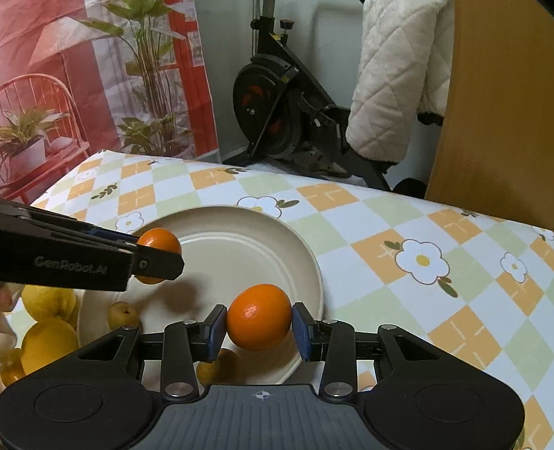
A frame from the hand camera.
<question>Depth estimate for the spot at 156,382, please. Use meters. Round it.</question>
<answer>0.14</answer>
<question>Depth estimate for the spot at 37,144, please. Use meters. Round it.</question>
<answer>0.60</answer>
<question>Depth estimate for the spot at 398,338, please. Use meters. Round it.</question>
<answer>0.08</answer>
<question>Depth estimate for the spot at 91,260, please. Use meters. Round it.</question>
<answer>0.09</answer>
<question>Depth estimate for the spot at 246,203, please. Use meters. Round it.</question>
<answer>0.31</answer>
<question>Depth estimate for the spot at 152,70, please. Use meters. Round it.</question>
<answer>0.77</answer>
